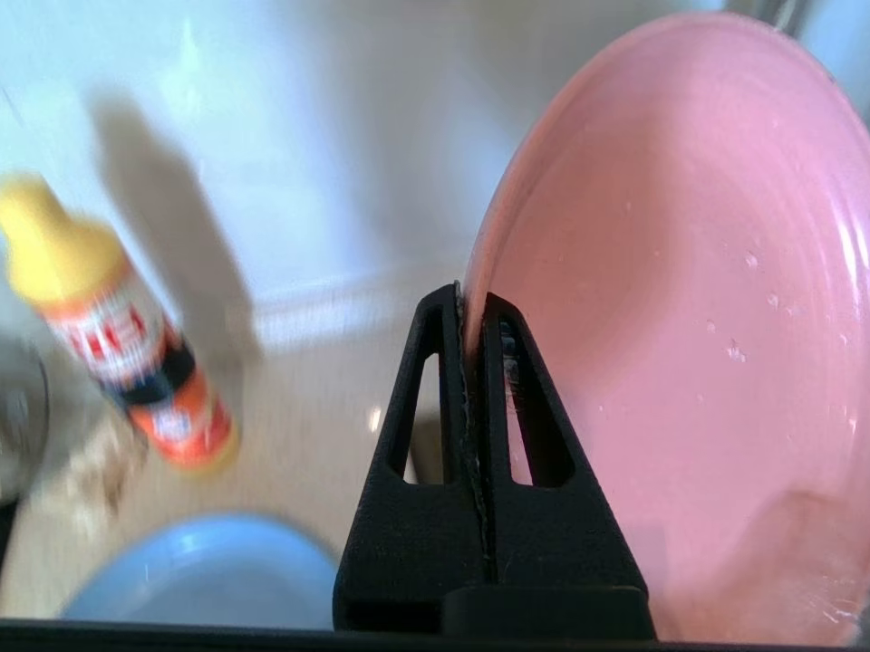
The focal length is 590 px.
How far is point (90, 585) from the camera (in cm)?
37.2
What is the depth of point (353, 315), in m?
0.497
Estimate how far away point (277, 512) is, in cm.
40.2
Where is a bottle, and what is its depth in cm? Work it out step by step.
Location: (73, 277)
Endpoints: (74, 354), (147, 289)
Size in the image = √((147 − 74)² + (354 − 289)²) = 98 px
Real size ≈ 5.1 cm
Distance = focal length × real size ÷ size in the image = 590 × 5.1 ÷ 98 = 30.7 cm
